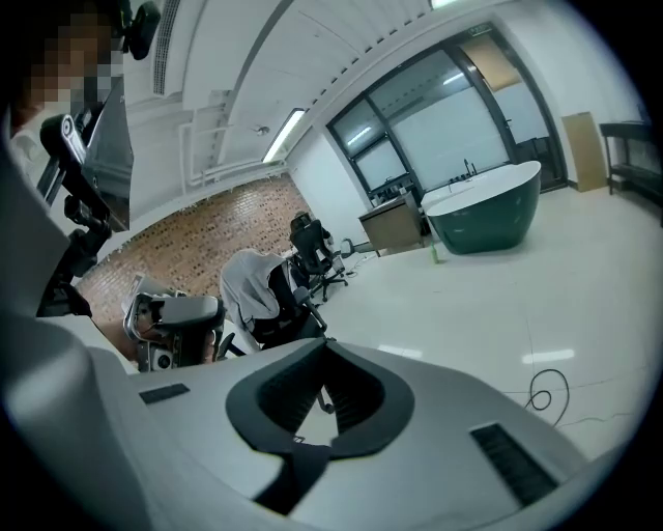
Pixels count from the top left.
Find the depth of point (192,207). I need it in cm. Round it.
202cm
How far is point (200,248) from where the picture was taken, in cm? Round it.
207cm
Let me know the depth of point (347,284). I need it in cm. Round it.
224cm
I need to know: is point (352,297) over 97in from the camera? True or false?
false
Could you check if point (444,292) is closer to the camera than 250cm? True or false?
true
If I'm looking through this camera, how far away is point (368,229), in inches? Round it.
92in
